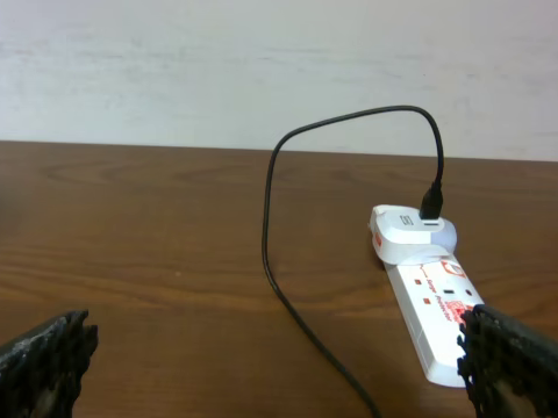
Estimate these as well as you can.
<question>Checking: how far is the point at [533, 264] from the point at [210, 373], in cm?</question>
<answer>34.3cm</answer>
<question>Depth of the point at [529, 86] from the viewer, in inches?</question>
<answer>22.2in</answer>
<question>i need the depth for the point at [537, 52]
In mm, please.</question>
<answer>541mm</answer>
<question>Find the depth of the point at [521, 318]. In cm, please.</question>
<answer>32.9cm</answer>
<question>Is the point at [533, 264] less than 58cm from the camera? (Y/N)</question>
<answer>Y</answer>
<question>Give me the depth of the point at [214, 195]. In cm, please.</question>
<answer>47.5cm</answer>
